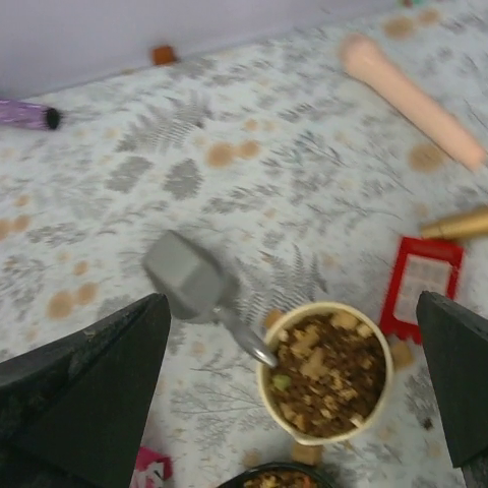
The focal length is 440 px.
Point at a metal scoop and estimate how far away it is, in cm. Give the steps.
Position in the image: (190, 279)
Endpoints: (195, 322), (237, 282)
Size in the image = sqrt((237 - 195)**2 + (322 - 282)**2) = 58 px
Actual size ~ 6.7 cm
Distance = focal length * actual size / size in the image = 440 * 6.7 / 58 = 50.8 cm
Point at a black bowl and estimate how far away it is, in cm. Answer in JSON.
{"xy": [273, 467], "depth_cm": 38.9}
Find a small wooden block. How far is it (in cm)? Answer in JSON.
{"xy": [307, 454], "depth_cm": 40.4}
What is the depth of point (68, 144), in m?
0.670
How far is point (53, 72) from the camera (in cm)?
70.5
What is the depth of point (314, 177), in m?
0.540
